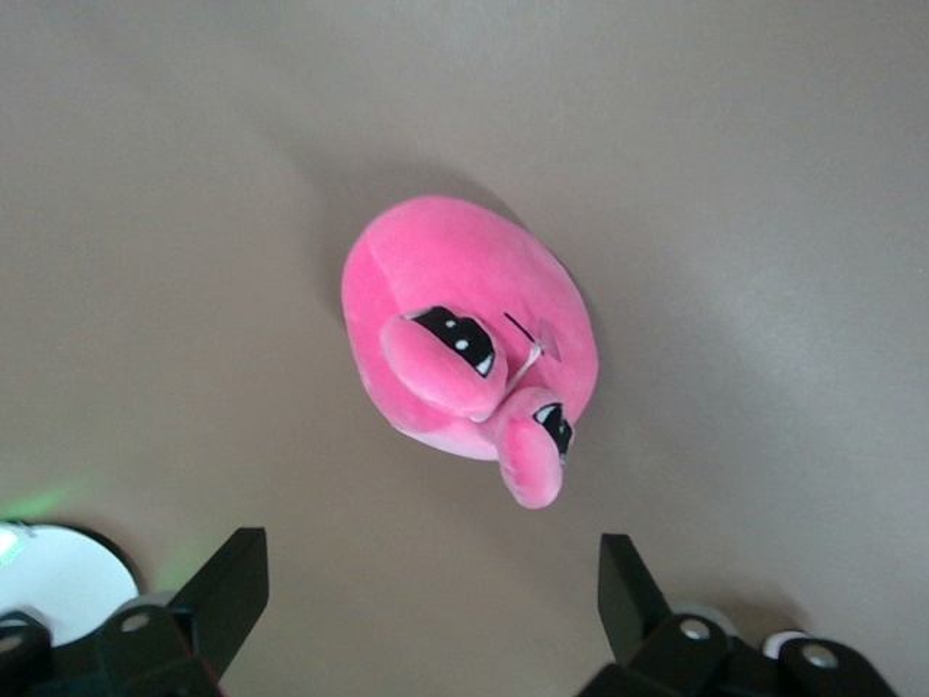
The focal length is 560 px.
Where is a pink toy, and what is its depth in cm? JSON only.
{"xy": [469, 323], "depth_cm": 27.5}
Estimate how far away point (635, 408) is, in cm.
44.5
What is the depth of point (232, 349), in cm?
46.4
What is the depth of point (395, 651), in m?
0.587
